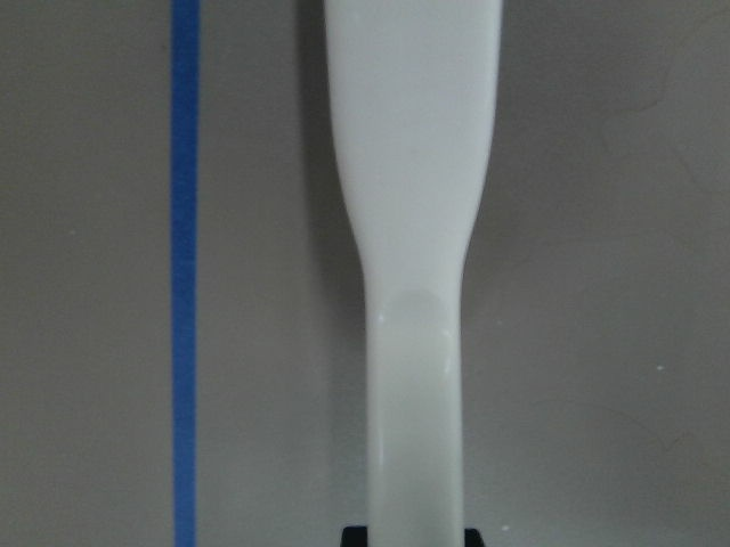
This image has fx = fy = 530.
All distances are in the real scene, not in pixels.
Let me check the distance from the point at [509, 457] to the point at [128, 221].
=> Around 188 mm.
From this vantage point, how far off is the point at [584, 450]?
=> Around 232 mm.
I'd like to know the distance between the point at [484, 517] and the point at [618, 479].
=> Around 62 mm.
